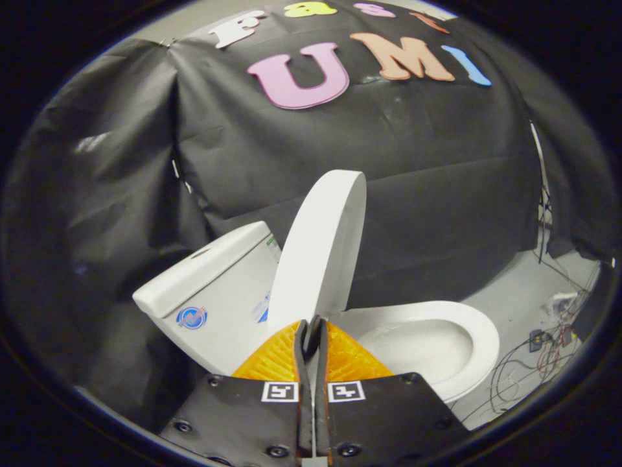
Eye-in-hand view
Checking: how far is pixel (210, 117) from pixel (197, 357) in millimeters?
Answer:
about 768 millimeters
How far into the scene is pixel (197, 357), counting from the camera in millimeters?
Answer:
about 247 millimeters
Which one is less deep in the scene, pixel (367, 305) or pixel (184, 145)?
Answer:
pixel (184, 145)
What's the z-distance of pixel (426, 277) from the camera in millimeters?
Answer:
about 687 millimeters
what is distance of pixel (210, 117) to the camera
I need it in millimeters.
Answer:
about 561 millimeters
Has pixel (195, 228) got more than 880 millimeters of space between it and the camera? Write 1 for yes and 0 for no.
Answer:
0
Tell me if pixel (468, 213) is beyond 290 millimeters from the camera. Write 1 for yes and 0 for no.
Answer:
1
